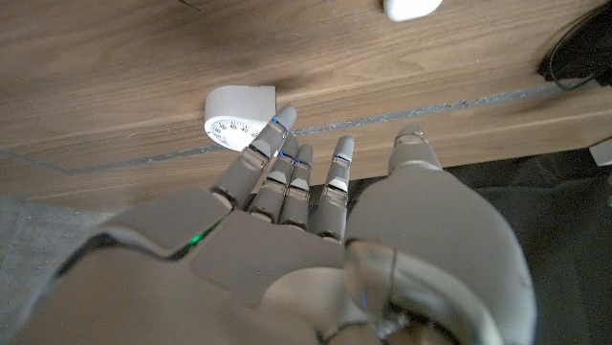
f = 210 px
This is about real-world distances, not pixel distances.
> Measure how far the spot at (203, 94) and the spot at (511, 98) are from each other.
The spot at (511, 98) lies at a distance from the spot at (203, 94) of about 16.4 inches.
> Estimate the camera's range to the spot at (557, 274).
The spot at (557, 274) lies at roughly 19.3 inches from the camera.
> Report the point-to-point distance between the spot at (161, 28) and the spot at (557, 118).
The segment joining the spot at (161, 28) and the spot at (557, 118) has a length of 23.2 inches.
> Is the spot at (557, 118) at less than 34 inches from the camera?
Yes.
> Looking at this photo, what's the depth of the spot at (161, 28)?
The spot at (161, 28) lies at roughly 6.8 inches from the camera.
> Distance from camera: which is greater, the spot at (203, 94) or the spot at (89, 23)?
When the spot at (203, 94) and the spot at (89, 23) are compared by camera distance, the farther is the spot at (203, 94).
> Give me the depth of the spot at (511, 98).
From where the picture was taken, the spot at (511, 98) is about 12.0 inches away.
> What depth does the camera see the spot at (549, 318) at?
The distance between the lens and the spot at (549, 318) is 18.6 inches.
